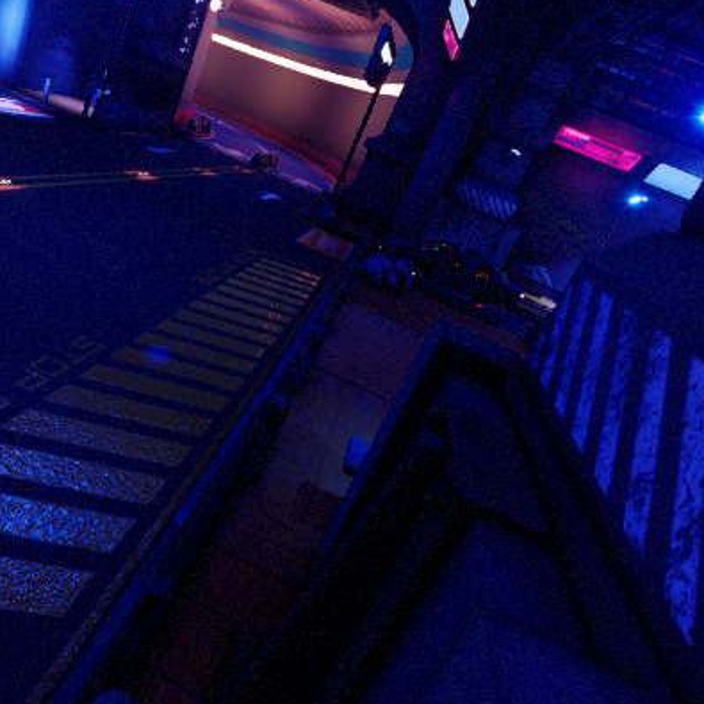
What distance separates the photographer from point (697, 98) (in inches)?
1017

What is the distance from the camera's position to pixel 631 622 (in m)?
2.17

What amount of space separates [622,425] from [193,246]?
1261 cm

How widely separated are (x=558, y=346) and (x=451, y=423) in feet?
3.59

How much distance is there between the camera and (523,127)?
2546 cm

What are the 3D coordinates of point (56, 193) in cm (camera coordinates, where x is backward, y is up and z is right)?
(-1304, 394, -736)

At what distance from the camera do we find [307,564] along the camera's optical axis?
225 inches

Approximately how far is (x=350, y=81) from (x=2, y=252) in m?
49.8

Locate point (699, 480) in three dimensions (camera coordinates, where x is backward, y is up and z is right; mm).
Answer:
(-2225, -434, 1197)

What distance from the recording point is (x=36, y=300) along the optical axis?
26.7 ft

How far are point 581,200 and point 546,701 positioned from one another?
101 feet

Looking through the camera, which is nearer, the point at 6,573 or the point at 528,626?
the point at 528,626

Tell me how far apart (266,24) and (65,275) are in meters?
59.1

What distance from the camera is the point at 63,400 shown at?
6.42 m

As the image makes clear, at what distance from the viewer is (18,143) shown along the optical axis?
1575 cm

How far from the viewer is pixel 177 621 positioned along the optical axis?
14.7ft

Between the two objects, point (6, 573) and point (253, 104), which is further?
point (253, 104)

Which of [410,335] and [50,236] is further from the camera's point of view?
[410,335]

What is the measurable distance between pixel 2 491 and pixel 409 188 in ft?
78.6

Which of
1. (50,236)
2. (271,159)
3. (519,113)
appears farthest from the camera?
(271,159)

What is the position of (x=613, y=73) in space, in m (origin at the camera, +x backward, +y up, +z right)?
(-26.07, 12.50, 11.48)

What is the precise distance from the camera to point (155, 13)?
27.1 meters

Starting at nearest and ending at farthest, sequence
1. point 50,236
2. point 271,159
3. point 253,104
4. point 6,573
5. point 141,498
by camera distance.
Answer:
point 6,573, point 141,498, point 50,236, point 271,159, point 253,104
